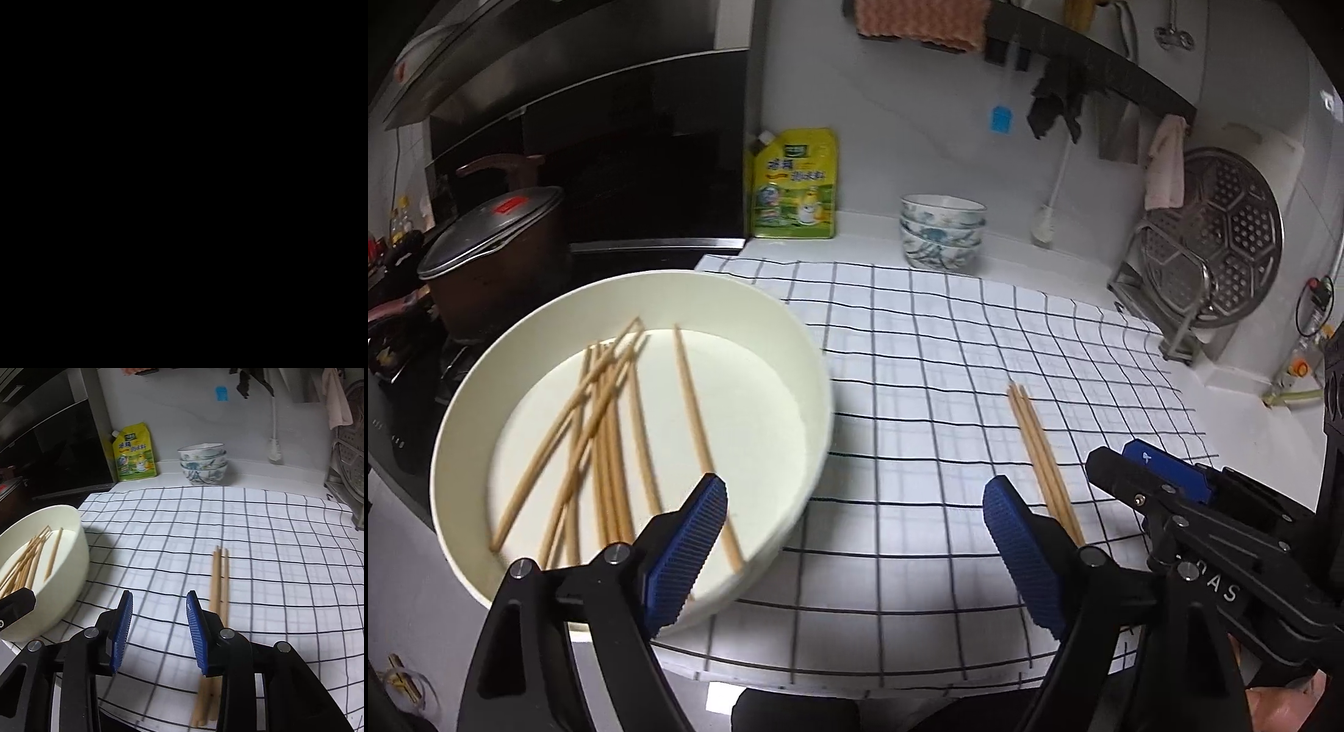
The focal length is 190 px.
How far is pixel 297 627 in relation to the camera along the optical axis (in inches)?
7.52

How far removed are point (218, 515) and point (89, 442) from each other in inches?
16.61

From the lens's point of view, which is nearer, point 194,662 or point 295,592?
point 194,662

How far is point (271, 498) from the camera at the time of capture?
363 millimetres

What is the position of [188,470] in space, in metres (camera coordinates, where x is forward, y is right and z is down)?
(0.413, 0.019, -0.183)

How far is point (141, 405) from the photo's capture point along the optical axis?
0.422 metres

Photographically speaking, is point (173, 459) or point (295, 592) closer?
point (295, 592)

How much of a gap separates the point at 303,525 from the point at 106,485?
21.55 inches

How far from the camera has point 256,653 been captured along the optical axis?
71 mm

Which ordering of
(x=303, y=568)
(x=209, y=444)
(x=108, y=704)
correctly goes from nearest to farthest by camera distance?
(x=108, y=704)
(x=303, y=568)
(x=209, y=444)

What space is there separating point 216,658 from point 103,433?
23.10 inches

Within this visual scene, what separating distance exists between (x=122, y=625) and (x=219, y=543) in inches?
9.66

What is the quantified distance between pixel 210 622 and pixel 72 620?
0.222 metres

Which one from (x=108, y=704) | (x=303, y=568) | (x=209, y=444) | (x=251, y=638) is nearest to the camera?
(x=108, y=704)

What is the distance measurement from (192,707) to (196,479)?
1.405 feet

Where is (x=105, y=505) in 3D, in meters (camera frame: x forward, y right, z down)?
(0.440, -0.189, -0.113)

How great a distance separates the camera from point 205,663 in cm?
6.7

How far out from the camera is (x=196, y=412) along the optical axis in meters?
0.418

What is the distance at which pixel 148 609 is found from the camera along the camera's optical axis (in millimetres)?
233

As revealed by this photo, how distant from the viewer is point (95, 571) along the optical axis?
28.9 cm

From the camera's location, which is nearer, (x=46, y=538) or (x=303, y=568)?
(x=303, y=568)

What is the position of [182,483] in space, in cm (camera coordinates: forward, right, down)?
(48.9, 0.4, -17.7)

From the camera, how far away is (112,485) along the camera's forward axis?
1.774 ft
